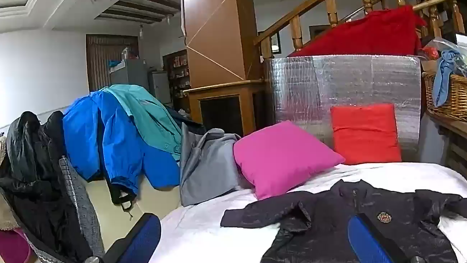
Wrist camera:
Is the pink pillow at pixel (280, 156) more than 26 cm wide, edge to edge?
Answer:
yes
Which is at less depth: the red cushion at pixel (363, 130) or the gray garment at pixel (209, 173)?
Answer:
the gray garment
